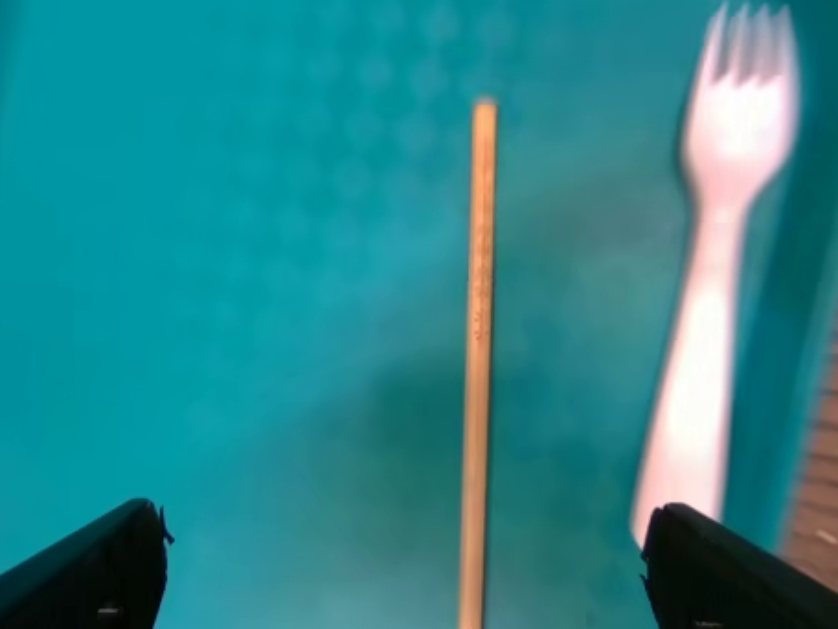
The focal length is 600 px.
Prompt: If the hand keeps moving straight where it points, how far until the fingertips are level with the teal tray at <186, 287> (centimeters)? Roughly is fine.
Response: 12 cm

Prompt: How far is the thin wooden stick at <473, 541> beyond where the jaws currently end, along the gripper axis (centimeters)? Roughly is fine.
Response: 7 cm

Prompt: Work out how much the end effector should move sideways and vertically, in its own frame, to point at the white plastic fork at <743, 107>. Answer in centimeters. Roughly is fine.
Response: 9 cm right, 6 cm up

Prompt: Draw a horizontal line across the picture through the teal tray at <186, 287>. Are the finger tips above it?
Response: no

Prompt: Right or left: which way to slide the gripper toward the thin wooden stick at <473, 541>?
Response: right

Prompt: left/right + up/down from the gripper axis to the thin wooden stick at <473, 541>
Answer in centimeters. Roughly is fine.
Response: 2 cm right, 7 cm down

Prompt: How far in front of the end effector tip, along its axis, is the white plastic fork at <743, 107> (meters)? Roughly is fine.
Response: 0.10 m

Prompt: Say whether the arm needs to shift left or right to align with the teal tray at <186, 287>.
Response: left

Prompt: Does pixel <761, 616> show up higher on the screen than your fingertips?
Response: no

